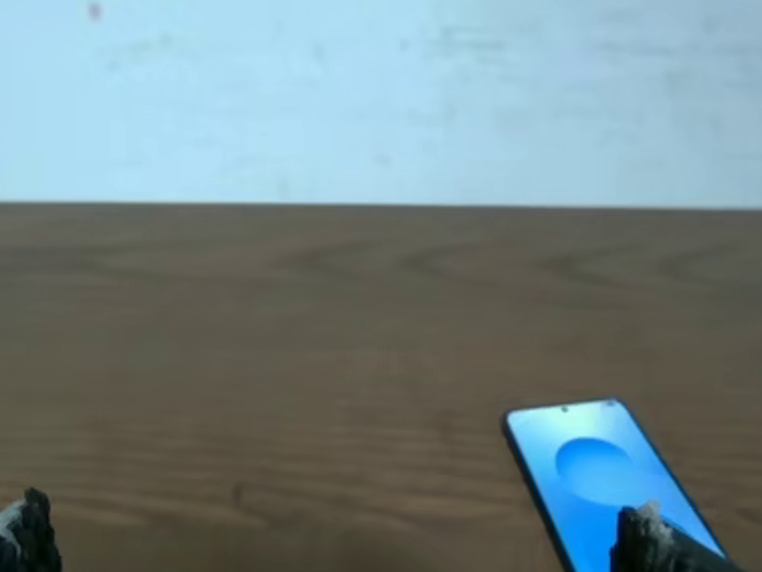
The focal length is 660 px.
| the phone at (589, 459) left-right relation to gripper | right |
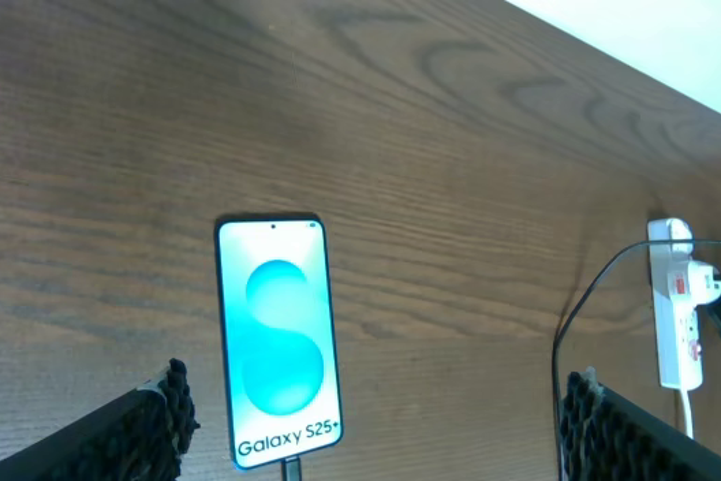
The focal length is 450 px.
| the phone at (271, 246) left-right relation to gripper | left |
